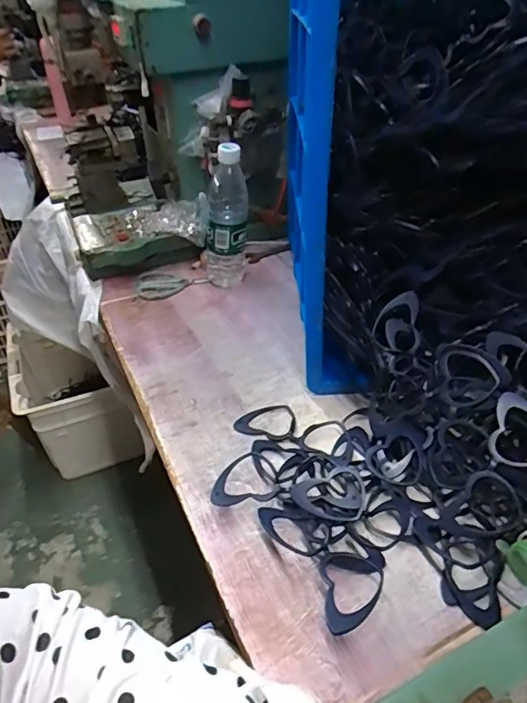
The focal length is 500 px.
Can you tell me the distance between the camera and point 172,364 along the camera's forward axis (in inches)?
28.22

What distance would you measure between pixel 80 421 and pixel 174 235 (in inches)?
26.16

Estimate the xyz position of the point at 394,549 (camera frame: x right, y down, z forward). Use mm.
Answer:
(128, 192, 488)

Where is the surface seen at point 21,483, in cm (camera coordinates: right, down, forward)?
(-68.1, 37.2, 141.0)

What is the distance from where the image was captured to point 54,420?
1.27 m

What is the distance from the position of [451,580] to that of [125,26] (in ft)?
2.69

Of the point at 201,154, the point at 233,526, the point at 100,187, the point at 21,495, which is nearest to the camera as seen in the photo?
the point at 233,526

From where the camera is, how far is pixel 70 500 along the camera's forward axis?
1.41 meters

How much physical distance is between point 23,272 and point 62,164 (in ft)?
1.20

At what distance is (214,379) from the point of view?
684mm

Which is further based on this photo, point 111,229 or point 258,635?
point 111,229

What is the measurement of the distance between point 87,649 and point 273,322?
549 mm

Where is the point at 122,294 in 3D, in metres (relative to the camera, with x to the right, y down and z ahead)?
(-0.241, -0.098, 0.858)

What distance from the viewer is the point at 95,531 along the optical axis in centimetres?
132.1

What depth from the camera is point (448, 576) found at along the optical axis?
46.8 centimetres

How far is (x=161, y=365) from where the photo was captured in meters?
0.71

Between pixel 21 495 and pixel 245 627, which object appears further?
pixel 21 495

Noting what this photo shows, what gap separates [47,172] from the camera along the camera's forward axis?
1370 mm

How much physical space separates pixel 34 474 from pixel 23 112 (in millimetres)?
1173

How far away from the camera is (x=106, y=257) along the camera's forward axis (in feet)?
2.72

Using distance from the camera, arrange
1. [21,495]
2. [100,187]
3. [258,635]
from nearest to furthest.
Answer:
[258,635] < [100,187] < [21,495]

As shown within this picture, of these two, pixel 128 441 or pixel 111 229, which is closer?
pixel 111 229

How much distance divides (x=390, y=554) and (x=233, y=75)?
0.71 m
